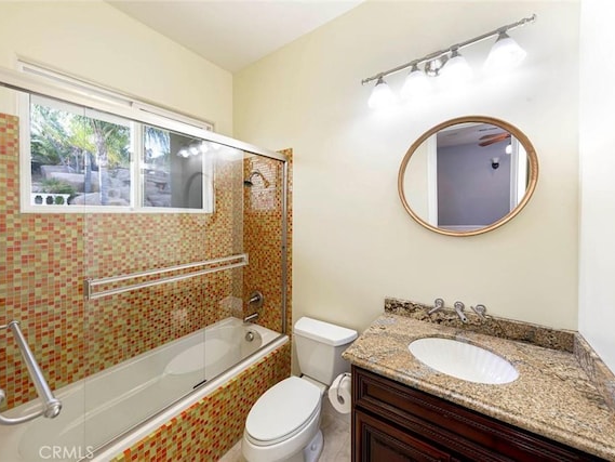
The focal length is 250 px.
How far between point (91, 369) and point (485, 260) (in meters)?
2.32

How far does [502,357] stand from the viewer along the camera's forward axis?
1.10 metres

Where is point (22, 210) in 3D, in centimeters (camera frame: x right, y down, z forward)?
(-148, -11, 127)

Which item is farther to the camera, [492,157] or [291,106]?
[291,106]

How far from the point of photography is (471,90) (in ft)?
4.29

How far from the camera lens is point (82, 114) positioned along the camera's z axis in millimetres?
1275

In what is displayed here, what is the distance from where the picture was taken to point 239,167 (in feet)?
7.00

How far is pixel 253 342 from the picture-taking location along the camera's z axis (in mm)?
2009

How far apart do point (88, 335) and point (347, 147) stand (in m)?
2.01

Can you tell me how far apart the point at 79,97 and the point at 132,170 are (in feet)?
2.11

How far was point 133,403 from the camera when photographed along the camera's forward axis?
1.45 m

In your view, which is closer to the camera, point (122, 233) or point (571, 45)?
point (571, 45)

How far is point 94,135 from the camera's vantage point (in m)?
1.41

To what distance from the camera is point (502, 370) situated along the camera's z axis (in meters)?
1.08

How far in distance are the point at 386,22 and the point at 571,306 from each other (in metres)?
1.79

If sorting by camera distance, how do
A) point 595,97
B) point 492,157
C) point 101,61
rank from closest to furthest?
1. point 595,97
2. point 492,157
3. point 101,61

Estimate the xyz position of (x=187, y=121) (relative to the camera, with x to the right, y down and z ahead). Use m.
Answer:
(-1.03, -0.93, 2.13)

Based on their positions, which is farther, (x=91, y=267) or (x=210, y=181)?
(x=210, y=181)

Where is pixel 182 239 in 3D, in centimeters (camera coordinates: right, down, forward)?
(-99, 7, 196)

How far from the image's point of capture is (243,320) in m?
2.18

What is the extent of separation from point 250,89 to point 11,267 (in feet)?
6.66

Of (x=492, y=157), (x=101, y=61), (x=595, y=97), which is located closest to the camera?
(x=595, y=97)

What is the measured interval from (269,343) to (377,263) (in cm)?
107
